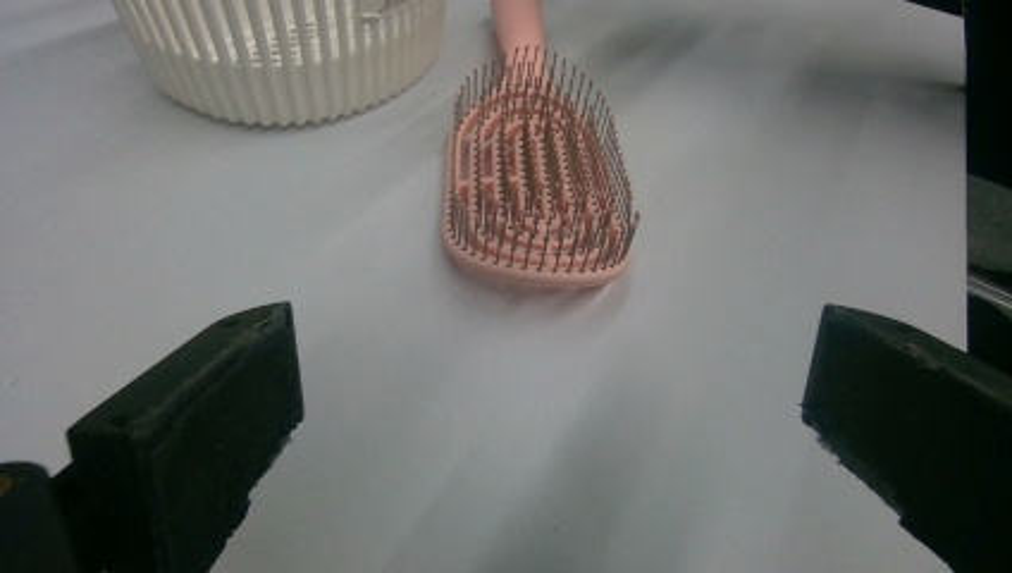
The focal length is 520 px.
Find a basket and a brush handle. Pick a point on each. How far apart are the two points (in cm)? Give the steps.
Basket: pixel (268, 63), depth ≈ 20.4 cm
Brush handle: pixel (519, 39), depth ≈ 26.7 cm
Difference across the image ≈ 10.8 cm
Depth difference = 26.7 - 20.4 = 6.3 cm
Distance = √(difference across the image² + depth difference²) = √(10.8² + 6.3²) = 12.5 cm
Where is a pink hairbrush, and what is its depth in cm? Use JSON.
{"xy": [538, 213], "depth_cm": 19.7}
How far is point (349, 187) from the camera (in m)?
0.215
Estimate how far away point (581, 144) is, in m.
0.231
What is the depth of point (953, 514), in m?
0.064
